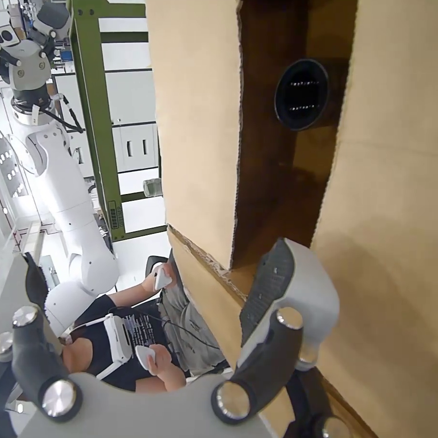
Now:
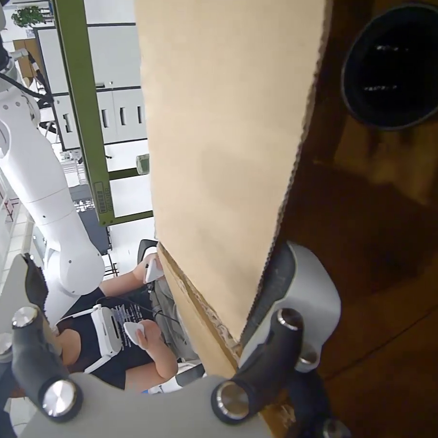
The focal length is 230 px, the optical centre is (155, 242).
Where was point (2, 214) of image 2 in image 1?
[10, 244]
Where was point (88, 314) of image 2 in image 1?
[101, 322]
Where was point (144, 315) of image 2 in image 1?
[153, 325]
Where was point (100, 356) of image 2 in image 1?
[111, 362]
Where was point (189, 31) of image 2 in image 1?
[187, 85]
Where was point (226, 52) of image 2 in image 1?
[205, 94]
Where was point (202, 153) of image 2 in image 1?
[197, 147]
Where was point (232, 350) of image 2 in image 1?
[224, 274]
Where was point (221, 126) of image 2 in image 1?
[205, 130]
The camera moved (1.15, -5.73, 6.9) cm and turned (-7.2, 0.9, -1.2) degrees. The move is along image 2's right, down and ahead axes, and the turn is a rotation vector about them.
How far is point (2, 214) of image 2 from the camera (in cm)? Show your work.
Match in image 1: (10, 244)
Lens distortion: small
Corrected for the turn = (10, 244) rotated by (7.2, -0.9, 1.2) degrees = (4, 212)
Disparity in x = 4 − 2 = 2 px, too small to triangulate
Depth ≈ 651.0 cm
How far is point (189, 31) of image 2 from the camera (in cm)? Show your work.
Match in image 1: (187, 85)
Lens distortion: too large to triangulate
Depth ≈ 7.9 cm
